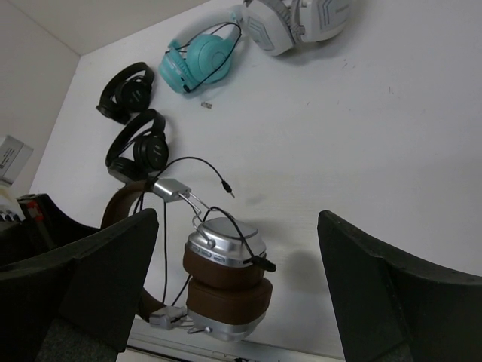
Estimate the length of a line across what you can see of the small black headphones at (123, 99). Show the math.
Physical span ≈ 14.6 cm
Edge pixels: (107, 116), (152, 71)
Span in pixels = sqrt((152 - 107)^2 + (116 - 71)^2) = 64 px
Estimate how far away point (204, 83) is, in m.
0.589
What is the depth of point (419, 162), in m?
0.355
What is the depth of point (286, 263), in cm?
38.5
